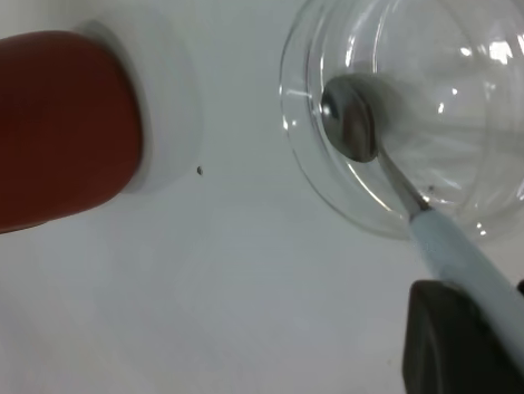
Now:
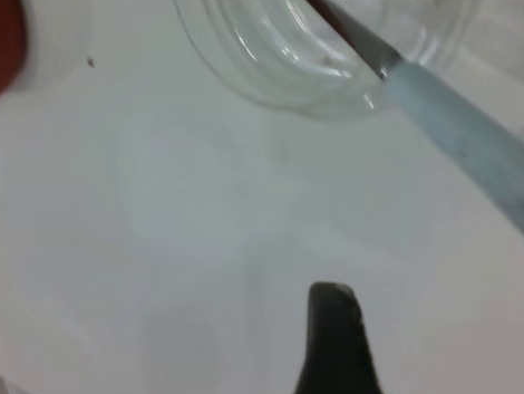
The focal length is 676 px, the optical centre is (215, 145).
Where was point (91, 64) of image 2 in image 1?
[200, 172]
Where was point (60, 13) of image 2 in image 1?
[174, 124]
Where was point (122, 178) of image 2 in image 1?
[224, 281]
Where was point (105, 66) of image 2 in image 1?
[214, 174]
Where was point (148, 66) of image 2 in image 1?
[255, 177]
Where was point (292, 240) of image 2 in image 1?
[398, 358]
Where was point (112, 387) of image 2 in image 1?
out of view
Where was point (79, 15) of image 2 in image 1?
[192, 126]
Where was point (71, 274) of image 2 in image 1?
[169, 373]
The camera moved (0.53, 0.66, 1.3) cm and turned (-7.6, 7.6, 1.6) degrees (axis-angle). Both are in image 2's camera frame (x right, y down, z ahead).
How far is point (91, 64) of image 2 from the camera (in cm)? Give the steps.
Match in image 1: (200, 172)
Lens distortion: small
Corrected for the turn = (200, 172) rotated by (7.6, -7.6, -1.6) degrees = (109, 83)
Disparity in y = 83 − 64 = 19 px
Pixels from centre = 83 − 145 = -62 px
Depth = (focal length × move down − pixels from centre × move ahead) / disparity = (676 × 0.66 − (-62) × 1.3) / 19 = (446.16 − (-80.6)) / 19 = 526.76 / 19 = 27.7 cm
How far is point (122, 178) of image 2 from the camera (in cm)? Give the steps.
Match in image 1: (224, 281)
Lens distortion: small
Corrected for the turn = (224, 281) rotated by (7.6, -7.6, -1.6) degrees = (137, 191)
Disparity in x = 137 − 122 = 15 px
Pixels from centre = 137 − 215 = -78 px
Depth = (focal length × move right − pixels from centre × move ahead) / disparity = (676 × 0.53 − (-78) × 1.3) / 15 = (358.28 − (-101.4)) / 15 = 459.68 / 15 = 30.6 cm
